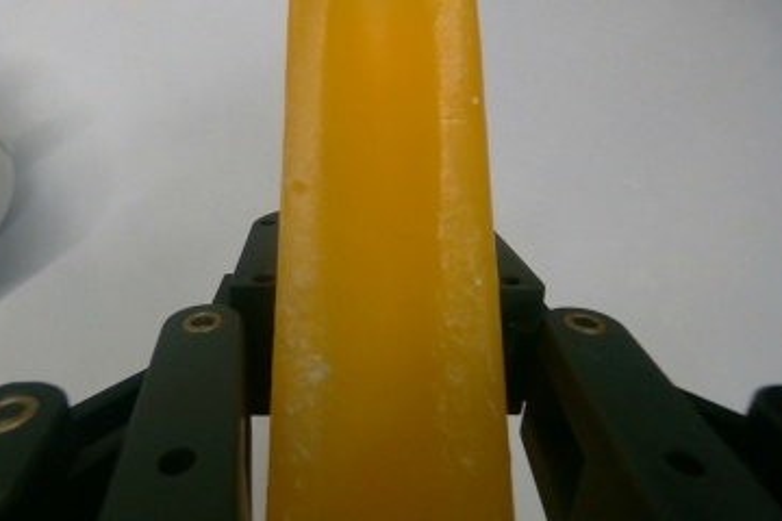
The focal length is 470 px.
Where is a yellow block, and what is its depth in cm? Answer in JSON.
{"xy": [389, 450], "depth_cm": 6.6}
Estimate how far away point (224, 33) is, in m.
0.26
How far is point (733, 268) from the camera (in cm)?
22.5
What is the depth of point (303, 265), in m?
0.07
